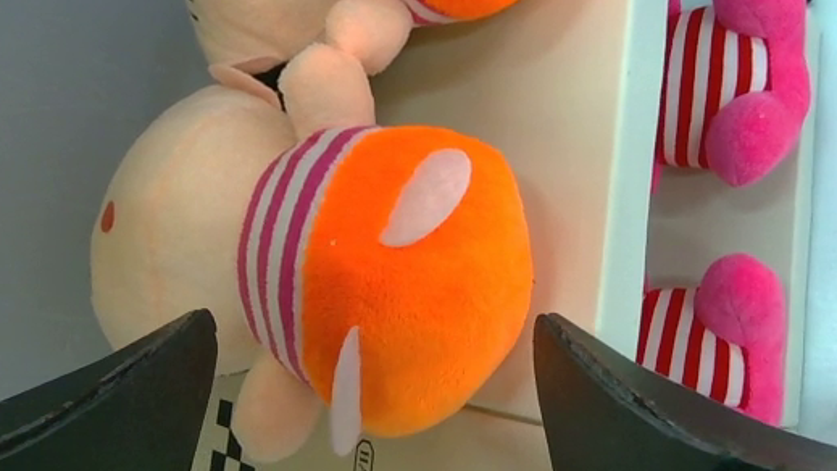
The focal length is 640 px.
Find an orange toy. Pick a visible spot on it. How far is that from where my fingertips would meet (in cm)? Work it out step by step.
Where the fingertips would meet: at (376, 325), depth: about 14.9 cm
Orange toy: at (386, 276), depth: about 14.7 cm
Forward = object depth - fingertip depth = 14.7 - 14.9 = -0.2 cm
Right of the fingertips: about 0.2 cm
Down from the fingertips: about -1.1 cm
Total distance = sqrt(forward^2 + right^2 + down^2) = sqrt((-0.2)^2 + 0.2^2 + (-1.1)^2) = 1.1 cm
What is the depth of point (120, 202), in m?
0.201
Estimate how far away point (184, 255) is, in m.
0.190
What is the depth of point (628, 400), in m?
0.091
